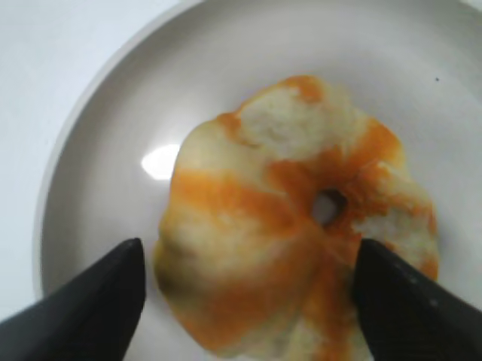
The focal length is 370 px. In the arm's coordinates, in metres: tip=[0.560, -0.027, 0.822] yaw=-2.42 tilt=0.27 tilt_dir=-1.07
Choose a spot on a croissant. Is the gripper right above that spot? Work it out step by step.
Croissant: at (286, 218)
Where the gripper would land: (248, 265)
Offset right in the picture ≈ 0.012 m
Offset up in the picture ≈ 0.015 m
Picture right, in the arm's axes = (cos(yaw), sin(yaw)) = (cos(-2.42), sin(-2.42)) = (-0.751, -0.661)
Picture up, in the arm's axes = (-sin(yaw), cos(yaw)) = (0.661, -0.751)
Move = offset right × picture right + offset up × picture up = 0.012 × (-0.751, -0.661) + 0.015 × (0.661, -0.751) = (0.001, -0.019) m
Target = tip + move = (0.560, -0.027) + (0.001, -0.019) = (0.561, -0.046) m
Length of the move = √(0.001² + (-0.019)²) = 0.019 m
Lined up (within 0.02 m)? 0.019 < 0.02, so yes
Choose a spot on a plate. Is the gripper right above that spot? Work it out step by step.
Plate: at (106, 150)
Where the gripper would land: (248, 265)
Offset right in the picture ≈ -0.054 m
Offset up in the picture ≈ 0.036 m
Picture right, in the arm's axes = (cos(yaw), sin(yaw)) = (cos(-2.42), sin(-2.42)) = (-0.751, -0.661)
Picture up, in the arm's axes = (-sin(yaw), cos(yaw)) = (0.661, -0.751)
Move = offset right × picture right + offset up × picture up = -0.054 × (-0.751, -0.661) + 0.036 × (0.661, -0.751) = (0.064, 0.009) m
Target = tip + move = (0.560, -0.027) + (0.064, 0.009) = (0.624, -0.018) m
Length of the move = √(0.064² + 0.009²) = 0.065 m
Lined up (within 0.02 m)? 0.065 ≥ 0.02, so no
